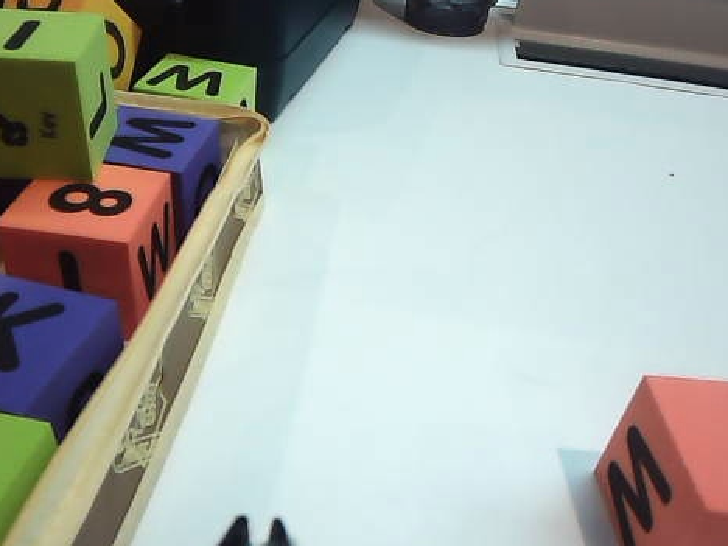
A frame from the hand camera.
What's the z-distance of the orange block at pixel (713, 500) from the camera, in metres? Depth: 0.206 metres.
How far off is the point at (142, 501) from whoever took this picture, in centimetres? The camera is 22.7 centimetres from the point at (142, 501).
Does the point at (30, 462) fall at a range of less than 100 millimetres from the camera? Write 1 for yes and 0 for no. 0
